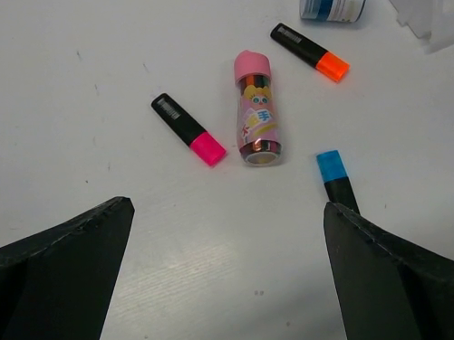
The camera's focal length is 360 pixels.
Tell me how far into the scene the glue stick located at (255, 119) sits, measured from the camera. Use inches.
14.5 inches
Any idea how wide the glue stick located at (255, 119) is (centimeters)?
3.8 centimeters
